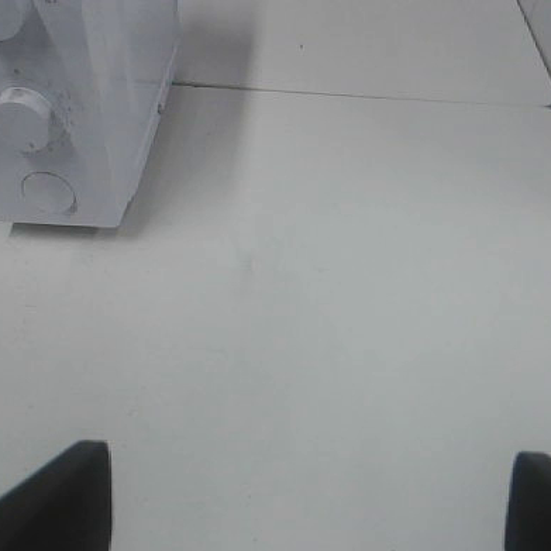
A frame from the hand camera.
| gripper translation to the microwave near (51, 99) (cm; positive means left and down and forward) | 15.7, -3.9, 35.9 |
